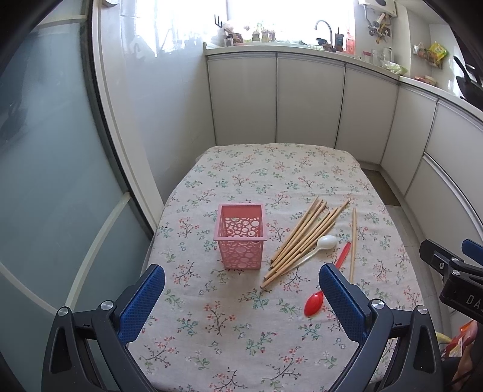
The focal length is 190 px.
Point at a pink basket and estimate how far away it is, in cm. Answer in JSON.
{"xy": [240, 247], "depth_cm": 28.1}
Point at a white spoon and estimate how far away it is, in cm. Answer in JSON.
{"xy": [327, 241], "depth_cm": 35.0}
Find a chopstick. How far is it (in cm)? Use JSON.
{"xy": [311, 208], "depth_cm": 43.6}
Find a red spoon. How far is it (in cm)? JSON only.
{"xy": [314, 302], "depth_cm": 26.9}
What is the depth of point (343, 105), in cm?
85.6
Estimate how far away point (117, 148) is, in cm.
25.3
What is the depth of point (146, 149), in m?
0.512
